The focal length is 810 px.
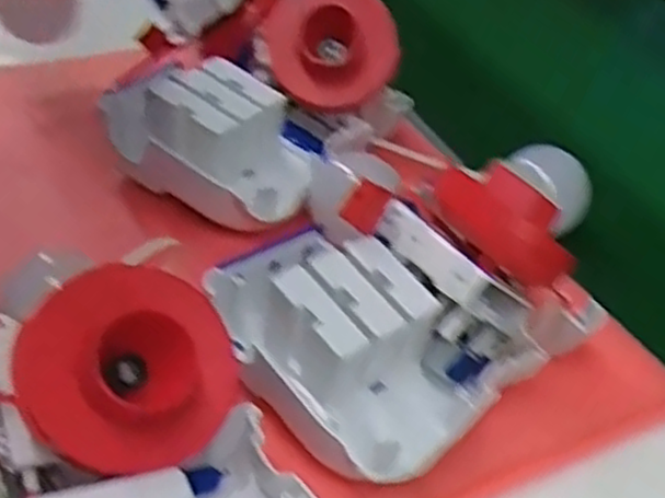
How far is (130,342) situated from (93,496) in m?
0.06

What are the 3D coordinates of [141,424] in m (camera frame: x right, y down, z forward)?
(-0.077, 0.073, 0.331)

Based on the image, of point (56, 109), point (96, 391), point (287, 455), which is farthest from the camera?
point (56, 109)

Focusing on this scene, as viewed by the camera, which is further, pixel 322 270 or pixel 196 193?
pixel 196 193

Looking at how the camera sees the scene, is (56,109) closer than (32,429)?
No

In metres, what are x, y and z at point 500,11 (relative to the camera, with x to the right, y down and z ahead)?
(0.305, -0.414, 1.500)

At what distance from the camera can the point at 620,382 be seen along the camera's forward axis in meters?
0.46

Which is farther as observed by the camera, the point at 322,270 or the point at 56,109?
the point at 56,109

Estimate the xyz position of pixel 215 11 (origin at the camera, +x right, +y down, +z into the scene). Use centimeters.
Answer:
(-8.6, -17.6, 66.2)

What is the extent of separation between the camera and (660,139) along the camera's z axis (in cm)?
149.0

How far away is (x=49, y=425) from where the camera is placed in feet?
1.07

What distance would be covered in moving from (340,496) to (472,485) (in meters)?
0.07

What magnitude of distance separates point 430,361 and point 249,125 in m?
0.21

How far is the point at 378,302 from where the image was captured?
40.9 cm

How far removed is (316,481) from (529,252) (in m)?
0.17

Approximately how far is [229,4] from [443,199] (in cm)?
30.3

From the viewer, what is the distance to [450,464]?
1.324 ft

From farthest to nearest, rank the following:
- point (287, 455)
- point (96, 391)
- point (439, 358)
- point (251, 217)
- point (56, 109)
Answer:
point (56, 109)
point (251, 217)
point (439, 358)
point (287, 455)
point (96, 391)

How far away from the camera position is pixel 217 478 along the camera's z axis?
0.39 metres

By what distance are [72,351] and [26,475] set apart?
0.06 meters

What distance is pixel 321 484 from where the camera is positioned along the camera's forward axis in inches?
15.06

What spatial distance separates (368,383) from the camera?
0.43 metres

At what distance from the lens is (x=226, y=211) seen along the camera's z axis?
52.9 cm
